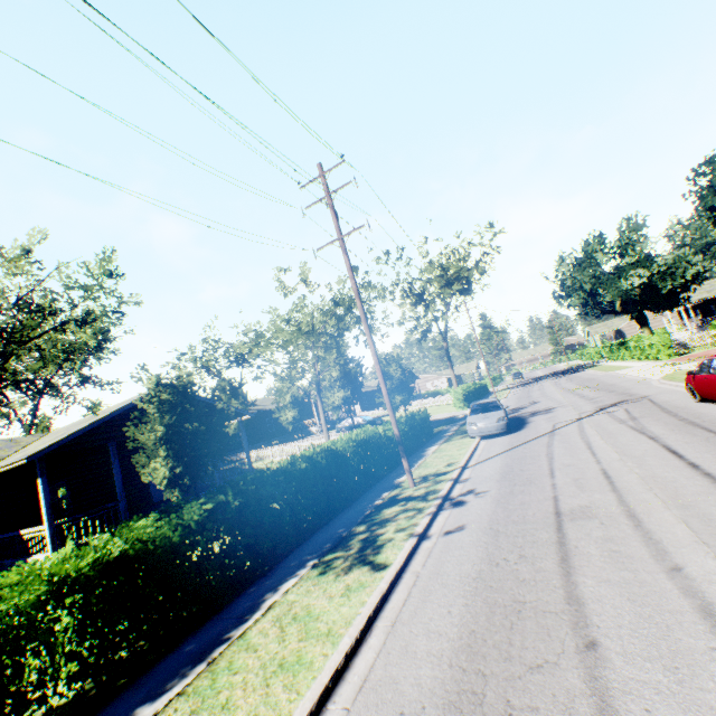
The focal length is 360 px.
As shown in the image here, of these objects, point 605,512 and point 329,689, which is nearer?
point 329,689

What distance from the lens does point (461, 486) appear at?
1064cm

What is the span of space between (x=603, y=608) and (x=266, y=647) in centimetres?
444

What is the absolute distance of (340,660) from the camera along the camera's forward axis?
4410mm

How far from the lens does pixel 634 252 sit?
3497 centimetres

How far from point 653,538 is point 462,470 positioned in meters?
7.26

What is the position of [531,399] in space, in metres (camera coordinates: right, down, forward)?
(13.58, 3.27, 27.94)

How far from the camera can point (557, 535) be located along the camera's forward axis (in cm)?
615

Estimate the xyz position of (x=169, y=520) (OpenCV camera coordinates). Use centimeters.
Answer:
(-357, 308, 678)

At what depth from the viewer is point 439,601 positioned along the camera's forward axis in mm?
5242

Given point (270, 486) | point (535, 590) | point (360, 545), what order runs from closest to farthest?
point (535, 590) < point (360, 545) < point (270, 486)

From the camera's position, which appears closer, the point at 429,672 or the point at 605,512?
the point at 429,672

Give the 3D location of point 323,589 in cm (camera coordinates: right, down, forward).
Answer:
(-61, 412, 638)

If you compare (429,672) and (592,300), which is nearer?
(429,672)

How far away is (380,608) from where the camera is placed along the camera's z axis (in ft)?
18.0

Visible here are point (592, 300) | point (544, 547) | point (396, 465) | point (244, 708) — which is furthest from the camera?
point (592, 300)

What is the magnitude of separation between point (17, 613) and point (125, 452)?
59.7ft

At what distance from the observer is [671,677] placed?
10.3ft

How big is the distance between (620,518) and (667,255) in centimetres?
3723

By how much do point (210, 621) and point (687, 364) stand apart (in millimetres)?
29419

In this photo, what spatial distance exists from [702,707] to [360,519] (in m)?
7.62

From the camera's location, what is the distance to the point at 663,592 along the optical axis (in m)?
4.14

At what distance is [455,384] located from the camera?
47531mm
